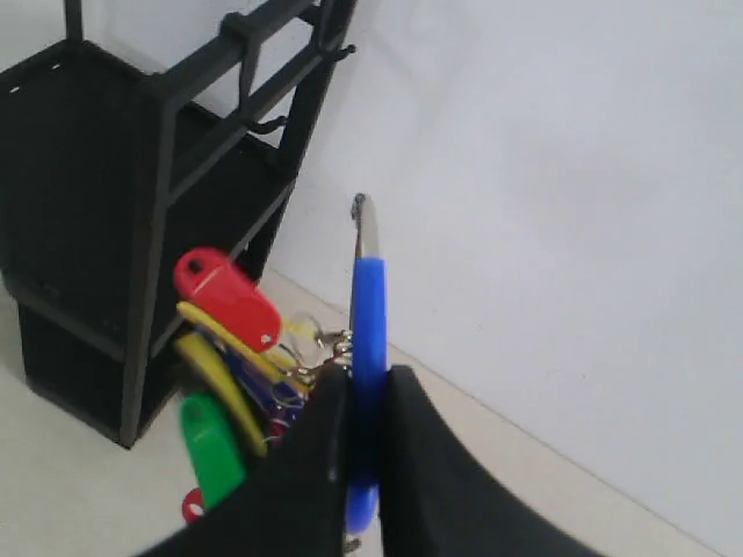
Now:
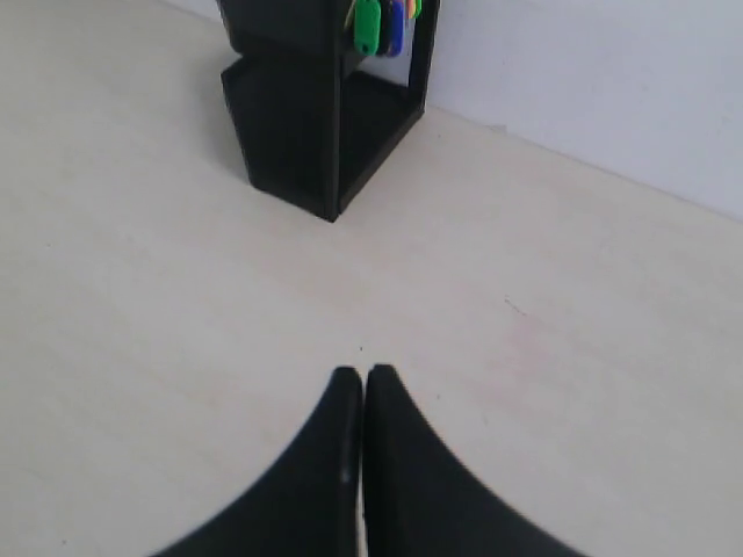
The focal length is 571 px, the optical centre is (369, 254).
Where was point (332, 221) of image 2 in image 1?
[127, 447]
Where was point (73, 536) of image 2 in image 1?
out of view
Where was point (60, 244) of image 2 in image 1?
out of view
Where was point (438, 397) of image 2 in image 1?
out of view
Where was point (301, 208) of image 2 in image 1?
[91, 425]
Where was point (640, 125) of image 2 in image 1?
[475, 351]
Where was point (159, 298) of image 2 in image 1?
out of view
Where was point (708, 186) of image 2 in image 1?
[528, 413]
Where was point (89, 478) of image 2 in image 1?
out of view
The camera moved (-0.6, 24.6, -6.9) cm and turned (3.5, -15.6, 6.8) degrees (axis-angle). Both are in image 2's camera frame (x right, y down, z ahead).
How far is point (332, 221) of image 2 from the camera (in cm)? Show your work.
In image 1: (127, 447)
Lens distortion: small
Corrected for the turn = (127, 447) rotated by (-3.5, 15.6, -6.8) degrees = (316, 490)
Shift in y = 490 - 221 = 269 px
Pixels from centre = 490 - 254 = 236 px
Depth = (focal length * move down - pixels from centre * move ahead) / shift = (571 * 24.6 - 236 * (-6.9)) / 269 = (14046.6 - (-1628.4)) / 269 = 15675 / 269 = 58.3 cm
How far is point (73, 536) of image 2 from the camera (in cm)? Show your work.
In image 1: out of view, so can't triangulate
Depth by eye ≈ 38.2 cm
